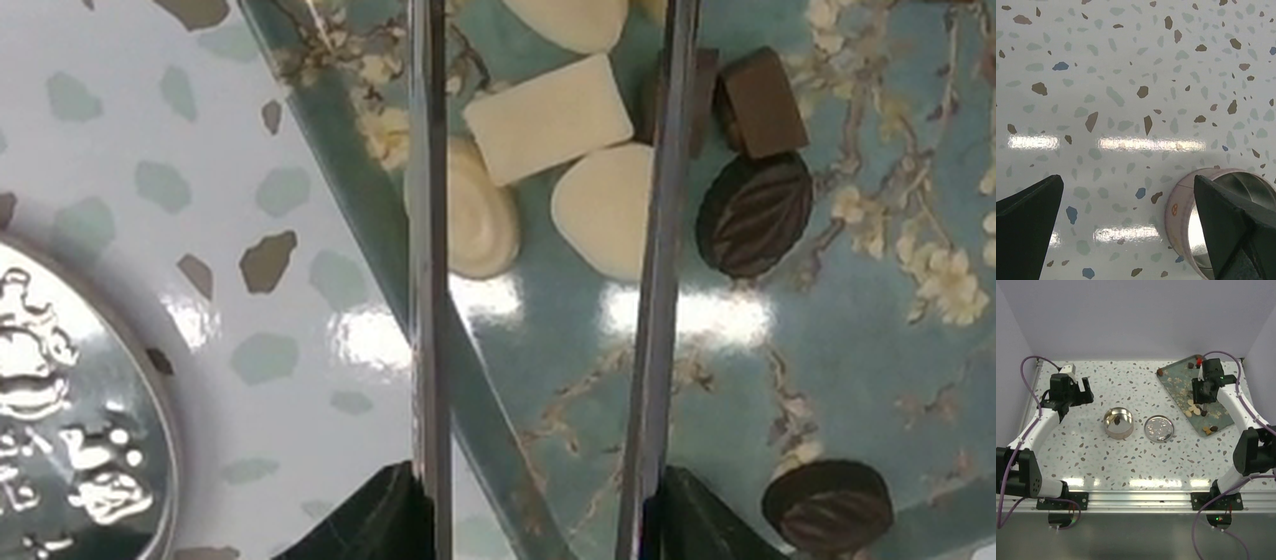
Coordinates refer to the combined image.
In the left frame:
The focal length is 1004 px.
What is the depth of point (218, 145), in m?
0.261
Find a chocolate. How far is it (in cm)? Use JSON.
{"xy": [552, 125], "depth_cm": 23.9}
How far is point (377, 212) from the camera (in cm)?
25.4
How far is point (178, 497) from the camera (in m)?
0.290
